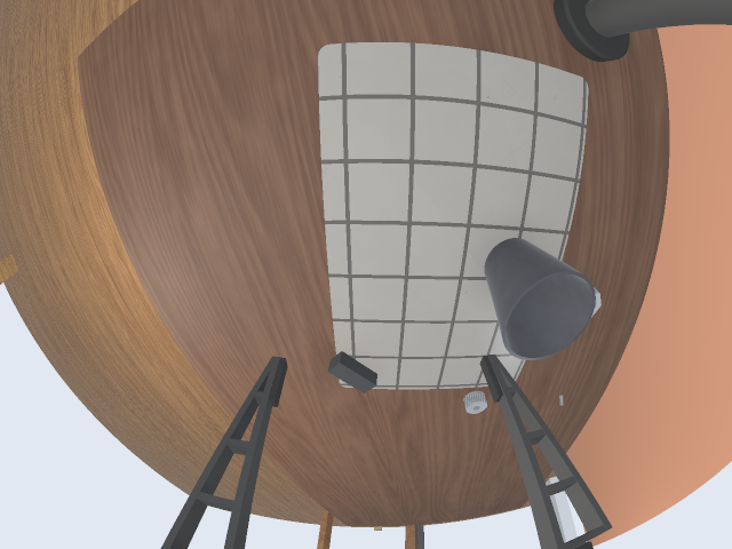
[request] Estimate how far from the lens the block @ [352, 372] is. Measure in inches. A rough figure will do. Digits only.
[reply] 14
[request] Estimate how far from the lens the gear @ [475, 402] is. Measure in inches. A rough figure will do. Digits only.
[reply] 15
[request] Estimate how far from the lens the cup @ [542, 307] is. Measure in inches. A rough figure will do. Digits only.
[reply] 10
